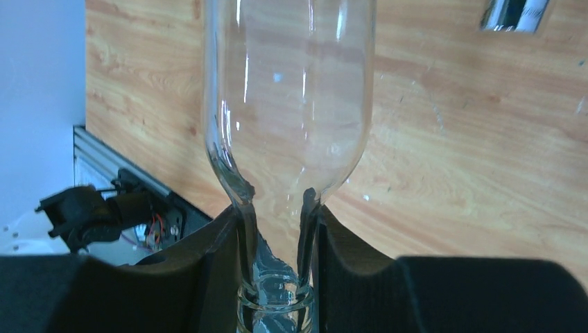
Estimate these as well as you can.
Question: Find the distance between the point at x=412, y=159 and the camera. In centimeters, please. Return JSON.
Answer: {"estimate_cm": 27.7}

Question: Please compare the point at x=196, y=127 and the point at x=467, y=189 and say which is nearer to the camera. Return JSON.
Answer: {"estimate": "point at x=467, y=189"}

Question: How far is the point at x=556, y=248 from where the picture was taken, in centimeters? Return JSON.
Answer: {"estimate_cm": 22.8}

